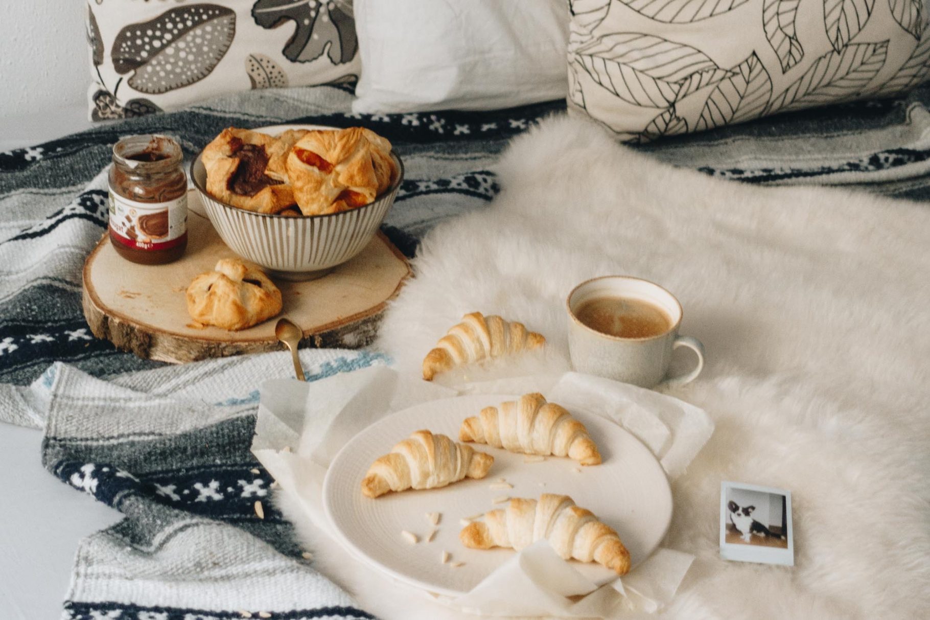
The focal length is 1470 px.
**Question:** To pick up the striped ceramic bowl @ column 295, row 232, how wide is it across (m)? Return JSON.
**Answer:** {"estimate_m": 0.144}

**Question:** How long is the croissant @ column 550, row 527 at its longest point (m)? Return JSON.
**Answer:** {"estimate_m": 0.113}

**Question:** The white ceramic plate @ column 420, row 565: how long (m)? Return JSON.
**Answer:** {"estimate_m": 0.254}

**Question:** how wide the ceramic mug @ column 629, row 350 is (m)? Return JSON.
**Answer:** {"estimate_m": 0.085}

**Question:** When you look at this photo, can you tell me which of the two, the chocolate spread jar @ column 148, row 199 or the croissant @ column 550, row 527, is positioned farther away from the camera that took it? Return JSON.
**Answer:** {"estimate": "chocolate spread jar"}

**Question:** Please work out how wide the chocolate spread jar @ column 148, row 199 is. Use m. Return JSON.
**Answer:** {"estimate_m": 0.069}

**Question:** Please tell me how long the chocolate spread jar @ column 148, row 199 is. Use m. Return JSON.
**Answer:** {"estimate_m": 0.117}

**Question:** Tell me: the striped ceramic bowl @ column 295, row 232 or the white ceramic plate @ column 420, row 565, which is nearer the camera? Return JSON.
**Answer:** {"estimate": "white ceramic plate"}

